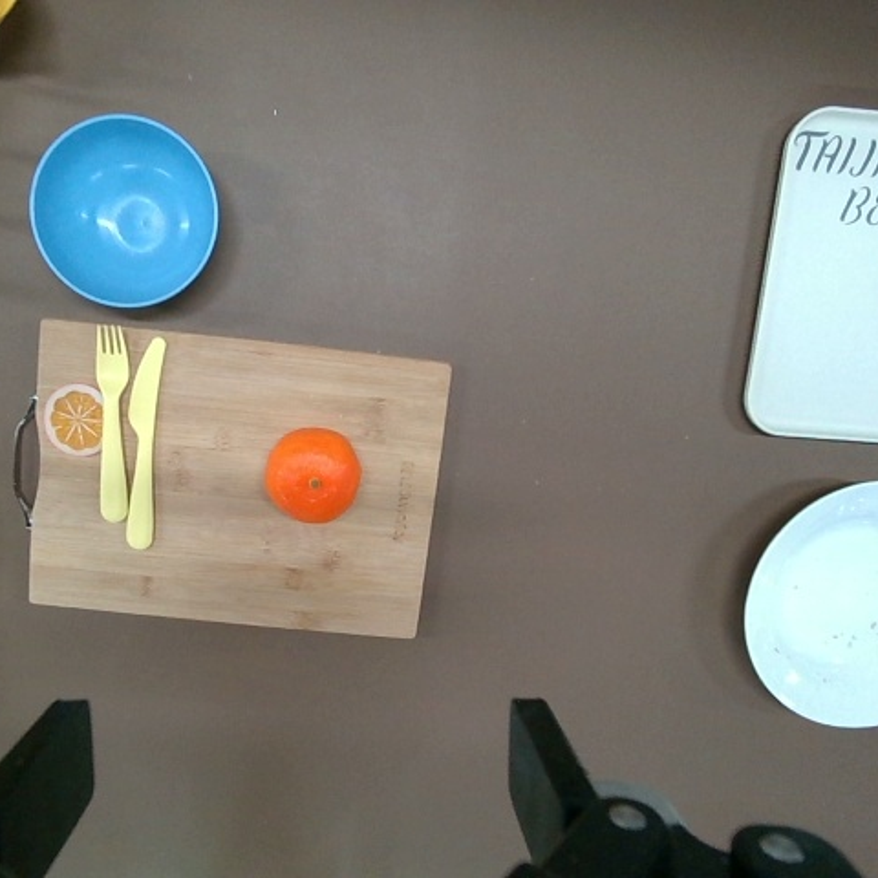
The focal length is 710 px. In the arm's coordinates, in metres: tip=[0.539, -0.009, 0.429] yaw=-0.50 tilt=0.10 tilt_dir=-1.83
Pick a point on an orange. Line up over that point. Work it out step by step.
Orange: at (315, 471)
Spot straight below the gripper: (321, 433)
Error right in the image ≈ -0.005 m
Error up in the image ≈ -0.024 m
Image right, in the arm's axes = (cos(yaw), sin(yaw)) = (cos(-0.50), sin(-0.50)) = (0.878, -0.479)
Image up, in the arm's axes = (-sin(yaw), cos(yaw)) = (0.479, 0.878)
Move = error right × image right + error up × image up = -0.005 × (0.878, -0.479) + (-0.024) × (0.479, 0.878) = (-0.016, -0.019) m
Goal = tip + move = (0.539, -0.009) + (-0.016, -0.019) = (0.523, -0.028) m
Length of the move = √((-0.016)² + (-0.019)²) = 0.025 m
Lined up before moving (within 0.02 m)? 0.025 ≥ 0.02, so no
